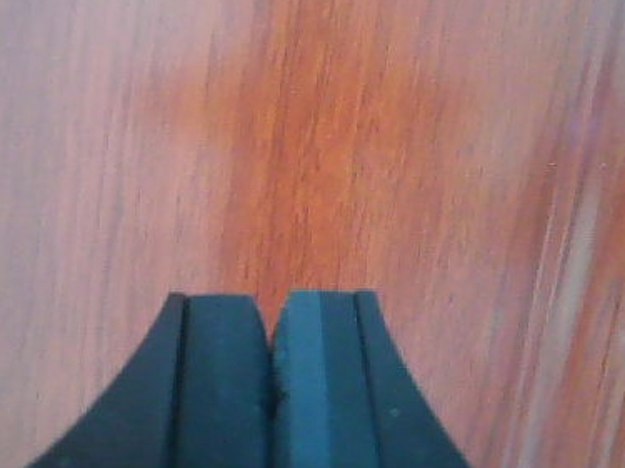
(1) the depth at the surface at [445, 62]?
Solution: 9.4 inches from the camera.
(2) the depth at the surface at [399, 187]?
Solution: 9.9 inches from the camera.
(3) the depth at the surface at [470, 455]?
Solution: 10.8 inches from the camera.
(4) the depth at the surface at [592, 325]?
Solution: 10.4 inches from the camera.
(5) the depth at the surface at [352, 237]?
Solution: 10.1 inches from the camera.
(6) the depth at the surface at [470, 338]?
Solution: 10.4 inches from the camera.
(7) In the actual world, the surface at [352, 237] is how far from the surface at [399, 187]?
Solution: About 0.8 inches, straight-line.
